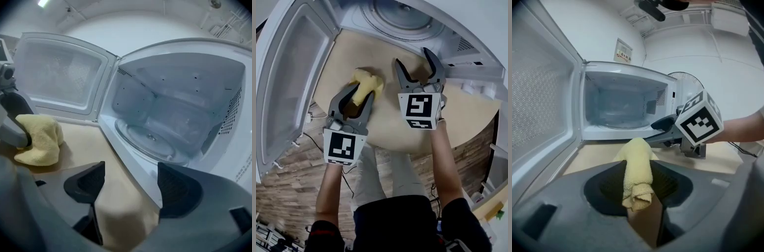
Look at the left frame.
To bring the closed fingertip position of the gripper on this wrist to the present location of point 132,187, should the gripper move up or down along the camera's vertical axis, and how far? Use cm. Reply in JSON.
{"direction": "down", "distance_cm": 5.7}

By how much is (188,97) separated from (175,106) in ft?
0.287

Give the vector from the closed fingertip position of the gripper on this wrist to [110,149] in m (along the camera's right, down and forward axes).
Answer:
(-0.036, 0.007, 0.083)

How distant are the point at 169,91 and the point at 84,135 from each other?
1.113 feet

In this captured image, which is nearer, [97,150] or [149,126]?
[97,150]

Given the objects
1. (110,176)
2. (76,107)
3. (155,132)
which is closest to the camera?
(110,176)

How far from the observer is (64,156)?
0.114 m

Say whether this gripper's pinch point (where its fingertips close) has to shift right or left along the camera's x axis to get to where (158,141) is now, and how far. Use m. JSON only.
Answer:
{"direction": "right", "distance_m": 0.109}

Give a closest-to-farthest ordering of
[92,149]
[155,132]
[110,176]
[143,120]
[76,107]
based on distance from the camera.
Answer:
[110,176] → [92,149] → [76,107] → [155,132] → [143,120]

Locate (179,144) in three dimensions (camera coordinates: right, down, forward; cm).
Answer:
(22.4, 7.7, 26.4)

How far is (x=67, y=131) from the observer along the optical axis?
0.179m

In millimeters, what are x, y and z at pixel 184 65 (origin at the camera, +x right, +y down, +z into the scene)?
(101, -105, 86)

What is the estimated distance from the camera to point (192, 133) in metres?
0.229

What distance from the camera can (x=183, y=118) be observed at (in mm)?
262

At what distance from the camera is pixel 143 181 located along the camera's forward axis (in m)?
0.096

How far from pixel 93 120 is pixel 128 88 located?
17.2 centimetres

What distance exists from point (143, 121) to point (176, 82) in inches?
9.68

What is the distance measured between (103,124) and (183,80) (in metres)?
0.256

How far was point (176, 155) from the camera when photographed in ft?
0.568

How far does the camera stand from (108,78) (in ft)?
0.694

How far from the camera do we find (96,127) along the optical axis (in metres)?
0.263

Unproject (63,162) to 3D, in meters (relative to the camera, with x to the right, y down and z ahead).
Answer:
(-0.113, 0.065, 0.103)

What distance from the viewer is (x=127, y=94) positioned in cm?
27.0

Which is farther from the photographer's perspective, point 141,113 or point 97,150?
point 141,113

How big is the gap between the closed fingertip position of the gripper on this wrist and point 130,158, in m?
0.020

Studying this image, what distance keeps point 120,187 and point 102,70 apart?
292 mm

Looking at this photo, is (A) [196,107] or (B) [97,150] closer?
(B) [97,150]
